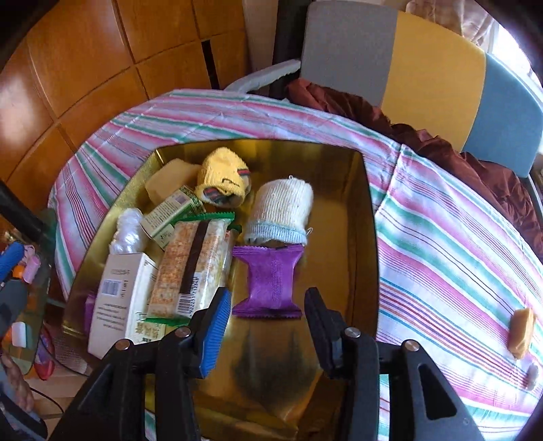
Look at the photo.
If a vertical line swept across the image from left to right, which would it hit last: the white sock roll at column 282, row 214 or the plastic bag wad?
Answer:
the white sock roll
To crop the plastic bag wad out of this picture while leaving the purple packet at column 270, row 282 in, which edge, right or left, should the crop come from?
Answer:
left
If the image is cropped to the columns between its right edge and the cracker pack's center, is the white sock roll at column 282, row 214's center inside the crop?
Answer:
yes
